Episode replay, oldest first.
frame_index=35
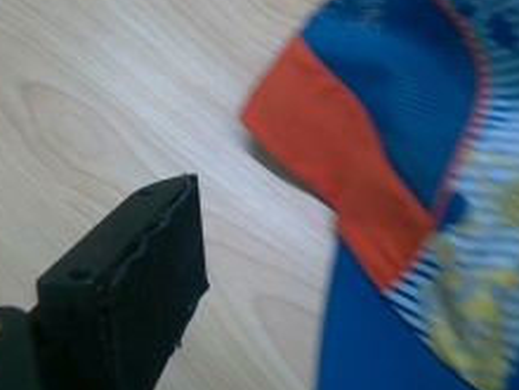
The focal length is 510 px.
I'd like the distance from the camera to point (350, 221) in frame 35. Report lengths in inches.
6.8 inches

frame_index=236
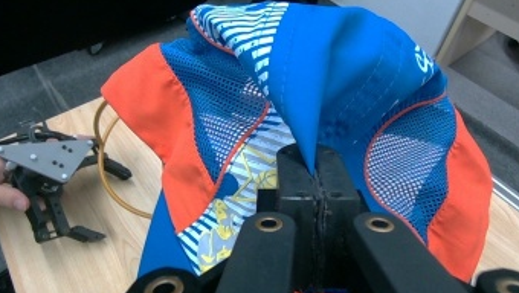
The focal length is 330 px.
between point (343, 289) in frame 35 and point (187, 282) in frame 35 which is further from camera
point (343, 289) in frame 35

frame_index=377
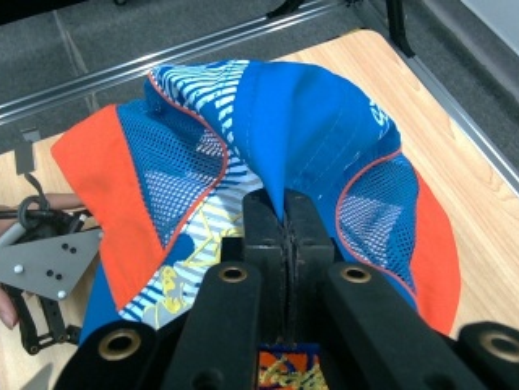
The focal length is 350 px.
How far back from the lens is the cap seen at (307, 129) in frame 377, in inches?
5.0 inches

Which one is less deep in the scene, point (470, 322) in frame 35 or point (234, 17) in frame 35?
point (470, 322) in frame 35

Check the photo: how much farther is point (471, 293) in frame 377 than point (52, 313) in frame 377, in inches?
3.4 inches

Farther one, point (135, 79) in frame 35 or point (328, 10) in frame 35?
point (135, 79) in frame 35

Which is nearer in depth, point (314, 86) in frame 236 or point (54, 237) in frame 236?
point (314, 86) in frame 236

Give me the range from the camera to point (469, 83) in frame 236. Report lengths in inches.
59.9 inches

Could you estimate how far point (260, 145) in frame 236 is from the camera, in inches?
5.2 inches

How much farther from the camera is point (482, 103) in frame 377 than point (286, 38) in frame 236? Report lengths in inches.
46.1 inches

